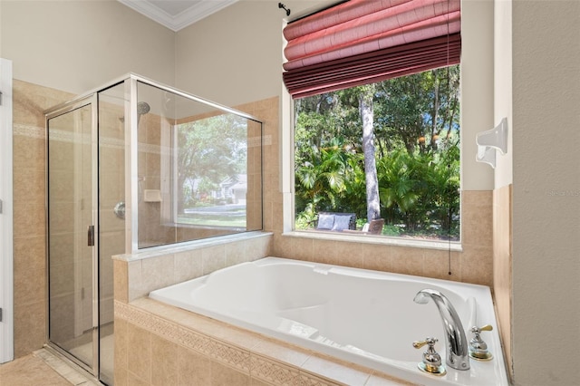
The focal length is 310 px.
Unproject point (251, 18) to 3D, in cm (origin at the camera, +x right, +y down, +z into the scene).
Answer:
(-34, -155, 272)

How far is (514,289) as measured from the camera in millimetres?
813

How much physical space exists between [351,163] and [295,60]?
3.15ft

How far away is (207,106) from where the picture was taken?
222cm

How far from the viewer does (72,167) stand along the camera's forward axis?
2.14 meters

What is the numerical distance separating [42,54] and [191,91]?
1.23 metres

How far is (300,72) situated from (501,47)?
150 cm

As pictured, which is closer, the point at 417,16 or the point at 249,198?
the point at 417,16

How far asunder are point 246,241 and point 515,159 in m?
1.83

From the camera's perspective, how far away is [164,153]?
201cm

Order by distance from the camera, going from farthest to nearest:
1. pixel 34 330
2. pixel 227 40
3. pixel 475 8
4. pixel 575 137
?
pixel 227 40 → pixel 34 330 → pixel 475 8 → pixel 575 137

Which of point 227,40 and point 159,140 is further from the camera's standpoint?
point 227,40

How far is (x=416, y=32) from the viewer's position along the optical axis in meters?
2.02

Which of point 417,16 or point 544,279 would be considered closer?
point 544,279

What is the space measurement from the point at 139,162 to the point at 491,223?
2036mm

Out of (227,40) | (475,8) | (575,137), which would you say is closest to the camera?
(575,137)

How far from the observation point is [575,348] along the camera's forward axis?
745mm

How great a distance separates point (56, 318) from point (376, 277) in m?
2.26

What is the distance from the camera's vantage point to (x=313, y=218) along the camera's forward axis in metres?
2.61

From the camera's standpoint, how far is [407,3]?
6.80 ft

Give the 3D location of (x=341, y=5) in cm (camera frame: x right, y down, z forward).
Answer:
(39, -144, 235)

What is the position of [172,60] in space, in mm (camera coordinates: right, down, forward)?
(-1254, -1418, 3273)

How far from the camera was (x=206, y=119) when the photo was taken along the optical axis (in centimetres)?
226
